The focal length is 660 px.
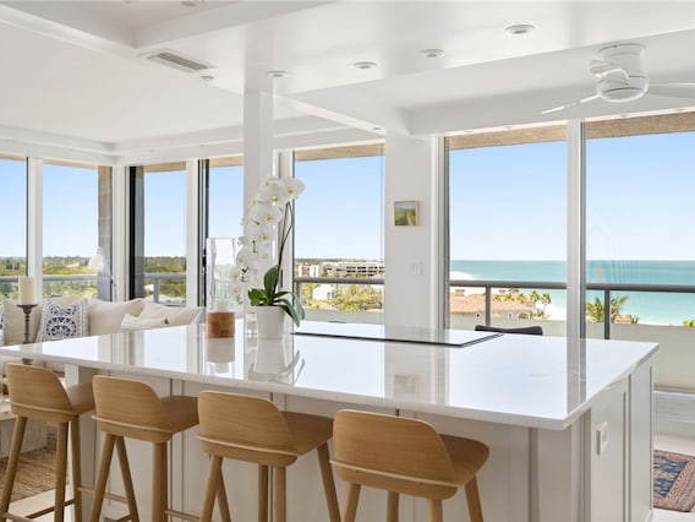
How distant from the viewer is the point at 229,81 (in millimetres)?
4064

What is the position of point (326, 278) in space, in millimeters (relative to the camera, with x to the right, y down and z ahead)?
(-224, 186, 6945)

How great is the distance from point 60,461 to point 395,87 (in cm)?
347

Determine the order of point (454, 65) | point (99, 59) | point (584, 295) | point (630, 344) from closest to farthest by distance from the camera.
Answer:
point (630, 344) < point (454, 65) < point (99, 59) < point (584, 295)

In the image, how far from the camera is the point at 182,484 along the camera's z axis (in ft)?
9.09

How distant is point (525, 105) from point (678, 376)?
93.1 inches

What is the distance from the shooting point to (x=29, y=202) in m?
7.44

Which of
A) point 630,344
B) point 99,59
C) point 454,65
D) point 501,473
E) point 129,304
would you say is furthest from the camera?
point 129,304

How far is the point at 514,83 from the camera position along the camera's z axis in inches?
189

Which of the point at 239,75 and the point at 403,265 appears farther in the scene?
the point at 403,265

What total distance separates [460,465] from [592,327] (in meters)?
3.88

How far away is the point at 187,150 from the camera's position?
25.1 ft

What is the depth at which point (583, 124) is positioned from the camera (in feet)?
17.5

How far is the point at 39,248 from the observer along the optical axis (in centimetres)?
748

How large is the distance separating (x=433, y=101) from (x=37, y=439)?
3799mm

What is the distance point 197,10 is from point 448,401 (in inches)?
93.3

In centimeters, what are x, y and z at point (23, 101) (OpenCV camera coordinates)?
(-278, -137, 572)

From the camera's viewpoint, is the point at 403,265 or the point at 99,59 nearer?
the point at 99,59

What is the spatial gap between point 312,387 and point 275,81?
2.54m

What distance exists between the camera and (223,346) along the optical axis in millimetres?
2900

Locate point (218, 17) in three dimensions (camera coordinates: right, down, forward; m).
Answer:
(-0.62, -1.17, 3.19)

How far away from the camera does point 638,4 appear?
9.07ft

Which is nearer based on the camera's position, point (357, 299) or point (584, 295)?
point (584, 295)
